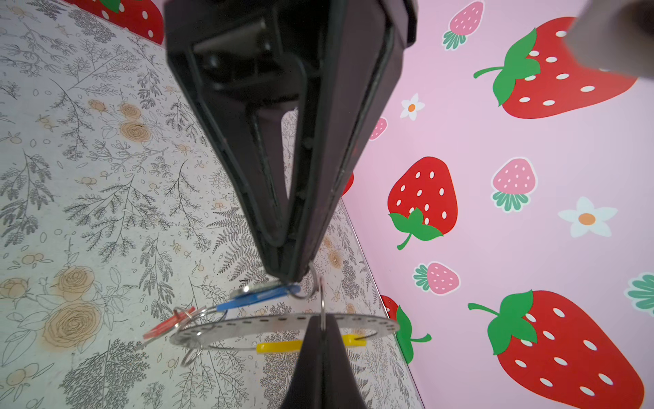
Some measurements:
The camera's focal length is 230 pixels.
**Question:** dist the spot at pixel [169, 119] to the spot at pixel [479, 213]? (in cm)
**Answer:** 63.5 cm

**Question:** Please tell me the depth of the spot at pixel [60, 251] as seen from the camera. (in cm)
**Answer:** 24.5 cm

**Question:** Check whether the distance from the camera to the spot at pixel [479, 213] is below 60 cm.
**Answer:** Yes

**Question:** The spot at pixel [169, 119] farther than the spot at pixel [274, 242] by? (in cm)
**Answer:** 33.9 cm

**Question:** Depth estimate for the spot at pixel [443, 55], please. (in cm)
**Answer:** 55.0 cm

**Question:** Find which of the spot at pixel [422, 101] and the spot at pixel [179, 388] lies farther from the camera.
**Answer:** The spot at pixel [422, 101]

